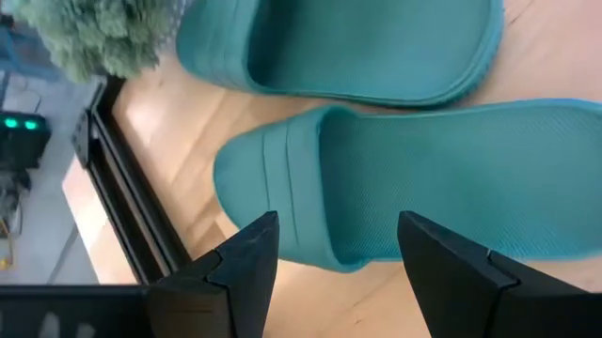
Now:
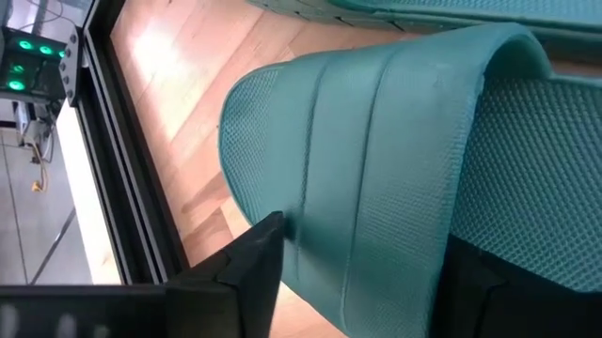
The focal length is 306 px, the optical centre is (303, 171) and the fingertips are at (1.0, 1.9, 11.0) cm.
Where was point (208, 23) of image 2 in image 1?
[191, 98]
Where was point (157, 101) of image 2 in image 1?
[157, 156]
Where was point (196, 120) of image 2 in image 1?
[189, 165]
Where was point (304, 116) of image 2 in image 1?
[260, 163]
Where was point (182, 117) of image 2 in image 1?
[178, 165]
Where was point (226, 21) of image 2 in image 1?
[203, 96]
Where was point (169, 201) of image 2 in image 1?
[175, 226]
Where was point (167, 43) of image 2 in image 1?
[161, 114]
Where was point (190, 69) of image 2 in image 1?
[180, 131]
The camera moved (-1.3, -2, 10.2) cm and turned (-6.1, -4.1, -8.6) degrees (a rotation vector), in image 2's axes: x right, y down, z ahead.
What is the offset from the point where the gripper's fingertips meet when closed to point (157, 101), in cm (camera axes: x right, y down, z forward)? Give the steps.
Same point in image 1: (157, 156)
Lens distortion: small
With the camera's turn undone = (157, 156) rotated by (6.1, 4.1, 8.6) degrees = (187, 104)
Parallax in x = 187 - 157 = 30 px
Pixels from centre = 187 - 303 = -116 px
Depth = (focal length · move right - pixels from centre · move ahead) / parallax = (306 · (-1.3) - (-116) · 10.2) / 30 = (-397.8 - (-1183.2)) / 30 = 785.4 / 30 = 26.2 cm
Right of the camera ≈ -12.6 cm
Down from the camera ≈ -6.0 cm
Offset = (right, down, depth) - fingertips = (-12.6, -6.0, 26.2) - (1.0, 1.9, 11.0) = (-13.6, -7.9, 15.2) cm
Would closing now pinch that exact spot? no
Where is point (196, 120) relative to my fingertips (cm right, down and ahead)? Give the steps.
Same point in image 1: (189, 165)
Lens distortion: small
With the camera's turn undone = (189, 165) rotated by (6.1, 4.1, 8.6) degrees = (217, 118)
Parallax in x = 217 - 196 = 21 px
Pixels from centre = 217 - 303 = -86 px
Depth = (focal length · move right - pixels from centre · move ahead) / parallax = (306 · (-1.3) - (-86) · 10.2) / 21 = (-397.8 - (-877.2)) / 21 = 479.4 / 21 = 22.8 cm
Right of the camera = (x - centre x) · depth / focal length = (196 - 303) · 22.8 / 306 = -8.0 cm
Down from the camera = (y - centre y) · depth / focal length = (120 - 171) · 22.8 / 306 = -3.8 cm
Offset = (right, down, depth) - fingertips = (-8.0, -3.8, 22.8) - (1.0, 1.9, 11.0) = (-9.0, -5.7, 11.8) cm
Would closing now pinch that exact spot? no
